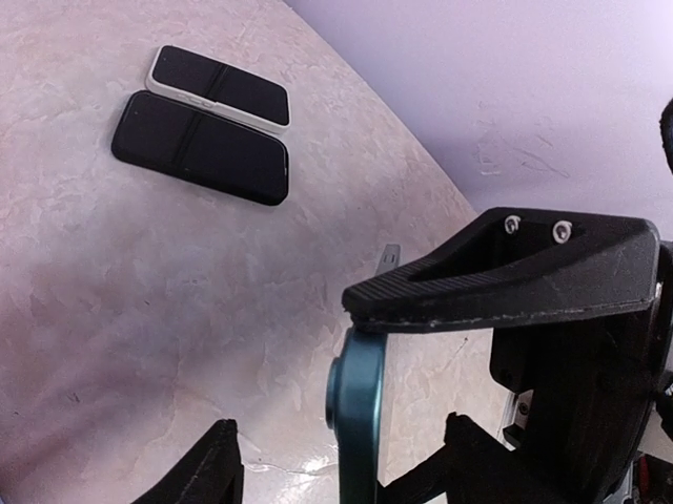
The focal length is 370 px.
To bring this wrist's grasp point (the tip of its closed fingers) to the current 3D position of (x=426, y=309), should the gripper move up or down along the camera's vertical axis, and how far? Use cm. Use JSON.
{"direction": "up", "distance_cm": 4.0}

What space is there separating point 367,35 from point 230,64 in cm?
32.5

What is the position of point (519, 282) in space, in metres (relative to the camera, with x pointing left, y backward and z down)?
(-0.037, -0.070, 0.006)

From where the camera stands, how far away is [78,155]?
21.5cm

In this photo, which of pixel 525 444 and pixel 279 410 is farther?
pixel 279 410

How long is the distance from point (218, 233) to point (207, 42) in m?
0.26

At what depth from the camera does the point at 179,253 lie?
23.5cm

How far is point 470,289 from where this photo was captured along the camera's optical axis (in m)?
0.07

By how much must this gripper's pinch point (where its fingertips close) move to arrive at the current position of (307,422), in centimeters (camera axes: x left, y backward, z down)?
(2.1, -13.7, 6.3)

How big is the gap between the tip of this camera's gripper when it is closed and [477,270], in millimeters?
61

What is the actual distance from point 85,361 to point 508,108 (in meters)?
0.62

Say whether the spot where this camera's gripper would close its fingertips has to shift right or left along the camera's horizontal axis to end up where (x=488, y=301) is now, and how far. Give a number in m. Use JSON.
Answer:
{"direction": "right", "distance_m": 0.029}

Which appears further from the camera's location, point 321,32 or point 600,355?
point 321,32

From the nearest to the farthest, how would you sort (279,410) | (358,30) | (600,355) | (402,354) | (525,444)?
(600,355), (525,444), (279,410), (402,354), (358,30)

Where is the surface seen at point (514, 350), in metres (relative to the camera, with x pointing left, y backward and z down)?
(-0.067, -0.127, 0.037)

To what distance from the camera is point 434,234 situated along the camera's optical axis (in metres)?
0.44

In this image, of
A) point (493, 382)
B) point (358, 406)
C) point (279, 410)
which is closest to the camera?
point (358, 406)

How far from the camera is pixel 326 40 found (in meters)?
0.62

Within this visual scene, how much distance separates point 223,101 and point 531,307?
0.32 metres

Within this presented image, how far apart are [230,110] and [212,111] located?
17 mm

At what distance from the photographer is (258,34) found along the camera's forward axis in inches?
17.27

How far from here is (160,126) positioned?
25.8 cm

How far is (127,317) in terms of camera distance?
0.637 ft

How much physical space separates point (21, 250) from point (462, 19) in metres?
0.63

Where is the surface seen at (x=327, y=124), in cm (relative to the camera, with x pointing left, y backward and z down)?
(1.2, -42.1, -15.1)

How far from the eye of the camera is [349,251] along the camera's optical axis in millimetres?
337

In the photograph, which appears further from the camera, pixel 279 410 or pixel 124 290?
pixel 279 410
